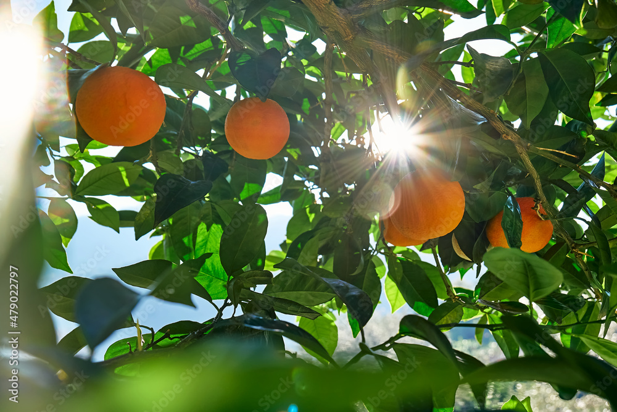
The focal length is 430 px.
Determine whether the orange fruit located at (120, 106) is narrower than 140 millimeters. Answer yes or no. yes
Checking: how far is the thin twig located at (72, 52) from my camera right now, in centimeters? It's roughly 42.5 centimeters from the lens.
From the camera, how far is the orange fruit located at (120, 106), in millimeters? Its depth is about 399 millimeters.
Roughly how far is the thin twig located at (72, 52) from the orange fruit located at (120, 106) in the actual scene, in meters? Roughly 0.086 meters in a straight line.
